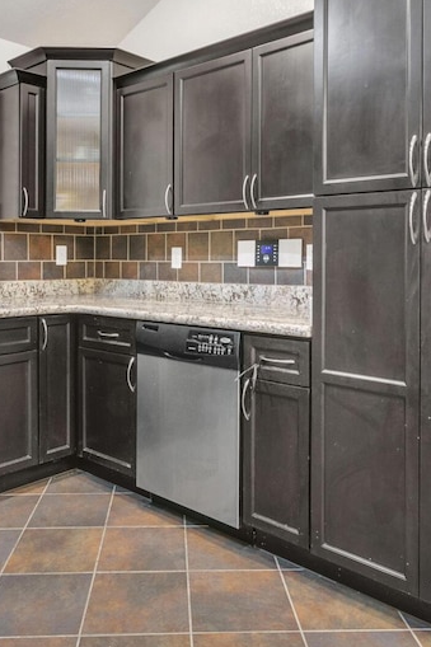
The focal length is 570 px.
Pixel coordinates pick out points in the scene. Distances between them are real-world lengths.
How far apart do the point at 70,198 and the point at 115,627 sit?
2.30 m

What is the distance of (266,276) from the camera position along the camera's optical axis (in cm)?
312

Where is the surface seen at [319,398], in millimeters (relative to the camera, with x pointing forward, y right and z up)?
(2230, 390, -269)

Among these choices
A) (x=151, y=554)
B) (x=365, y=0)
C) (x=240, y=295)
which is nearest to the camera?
(x=365, y=0)

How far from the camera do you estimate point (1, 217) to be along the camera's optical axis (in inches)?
136

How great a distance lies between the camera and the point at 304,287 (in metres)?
2.96

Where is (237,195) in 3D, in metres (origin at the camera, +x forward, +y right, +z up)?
(2.82, 0.11, 0.66)

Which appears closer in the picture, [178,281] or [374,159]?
[374,159]

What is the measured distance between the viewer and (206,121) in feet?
9.53

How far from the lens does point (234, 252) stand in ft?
10.7

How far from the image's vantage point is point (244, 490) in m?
2.54

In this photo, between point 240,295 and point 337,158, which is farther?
point 240,295

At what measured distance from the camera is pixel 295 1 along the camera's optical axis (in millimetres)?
2820

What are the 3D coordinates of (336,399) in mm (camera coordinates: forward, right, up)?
(2184, 442, -268)

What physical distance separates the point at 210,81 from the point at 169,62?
1.11ft

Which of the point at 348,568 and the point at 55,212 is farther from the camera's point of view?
the point at 55,212

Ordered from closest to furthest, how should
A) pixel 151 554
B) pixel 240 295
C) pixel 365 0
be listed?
pixel 365 0 → pixel 151 554 → pixel 240 295

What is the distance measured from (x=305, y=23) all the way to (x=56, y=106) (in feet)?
5.29

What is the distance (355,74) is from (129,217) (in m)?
1.77

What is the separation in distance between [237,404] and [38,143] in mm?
2033

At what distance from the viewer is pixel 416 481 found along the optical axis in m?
2.00

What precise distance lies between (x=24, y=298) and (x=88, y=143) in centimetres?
111

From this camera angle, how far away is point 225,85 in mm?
2799
